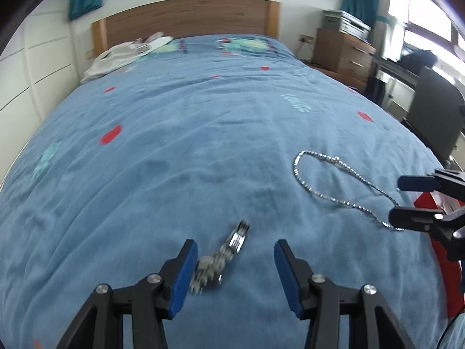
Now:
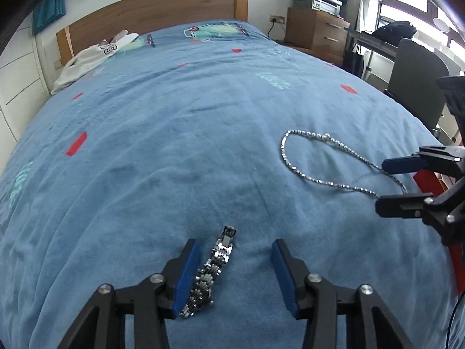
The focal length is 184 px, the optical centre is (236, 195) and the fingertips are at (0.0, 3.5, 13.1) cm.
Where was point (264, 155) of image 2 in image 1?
[279, 168]
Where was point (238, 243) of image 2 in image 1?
[249, 237]
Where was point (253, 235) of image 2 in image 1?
[263, 231]
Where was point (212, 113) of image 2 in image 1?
[238, 127]
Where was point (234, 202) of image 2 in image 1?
[250, 203]
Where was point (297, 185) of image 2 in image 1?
[304, 197]
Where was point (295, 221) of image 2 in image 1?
[299, 225]
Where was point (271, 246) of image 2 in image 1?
[274, 245]
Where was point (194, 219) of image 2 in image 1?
[215, 212]
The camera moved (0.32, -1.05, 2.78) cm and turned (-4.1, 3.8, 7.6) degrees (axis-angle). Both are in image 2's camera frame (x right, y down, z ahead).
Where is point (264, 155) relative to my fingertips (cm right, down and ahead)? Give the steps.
Match in image 1: (279, 168)
Lens distortion: small
With the camera's turn undone = (279, 168) rotated by (4.1, -3.8, -7.6) degrees = (262, 150)
Disparity in y = 150 − 155 = -5 px, too small to triangulate
Depth ≈ 16.0 cm
Right of the camera = (x − centre x) × depth ÷ focal length = (264 − 236) × 16.0 ÷ 184 = 2.4 cm
Down from the camera = (y − centre y) × depth ÷ focal length = (155 − 195) × 16.0 ÷ 184 = -3.5 cm
Offset = (right, down, depth) − fingertips = (2.4, -3.5, 16.0) − (0.0, 3.5, 13.1) = (2.4, -7.0, 2.9) cm
Between the fingers? no
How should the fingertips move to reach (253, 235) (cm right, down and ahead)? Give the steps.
Match in image 1: (263, 231)
Lens distortion: small
With the camera's turn undone = (263, 231) rotated by (4.1, -3.8, -7.6) degrees = (254, 214)
Disparity in y = 214 − 235 = -21 px
Pixels from centre = 214 − 195 = 19 px
Depth = (focal length × move down − pixels from centre × move ahead) ÷ disparity = (184 × (-1.05) − 19 × 2.78) ÷ (-21) = (-193.2 − 52.82) ÷ (-21) = -246.02 ÷ (-21) = 11.7 cm
Right of the camera = (x − centre x) × depth ÷ focal length = (253 − 236) × 11.7 ÷ 184 = 1.1 cm
Down from the camera = (y − centre y) × depth ÷ focal length = (235 − 195) × 11.7 ÷ 184 = 2.5 cm
Offset = (right, down, depth) − fingertips = (1.1, 2.5, 11.7) − (0.0, 3.5, 13.1) = (1.1, -1.0, -1.4) cm
Between the fingers? maybe
